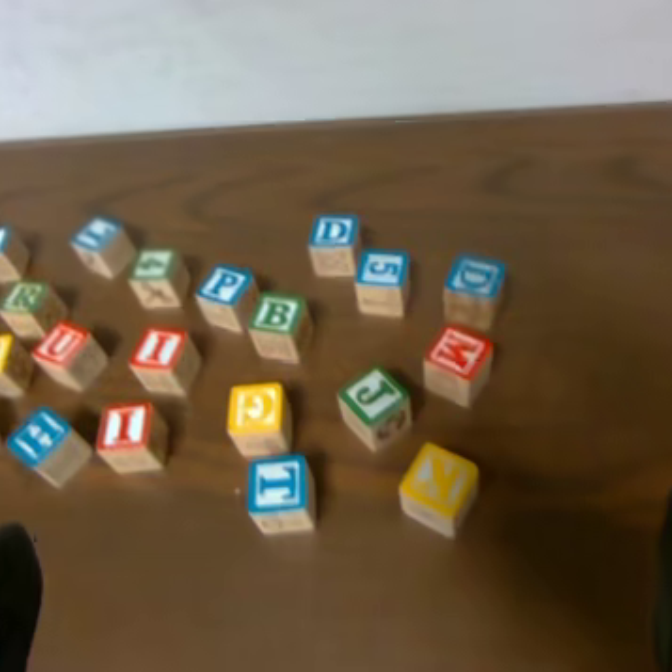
Query: How far should you strafe to line up with the yellow-faced cube at (437, 490)?
Result: 52 millimetres to the right
Query: What lateral offset separates the green-edged cube at (375, 398) from the gripper's fingertips?
Result: 24 millimetres to the right
Query: Would the gripper still be short of the yellow-faced cube at (437, 490) after advancing 130 millimetres in the direction it points?
Result: yep
Query: Tell me the distance between the camera and the green-edged cube at (375, 398).
Result: 335 millimetres
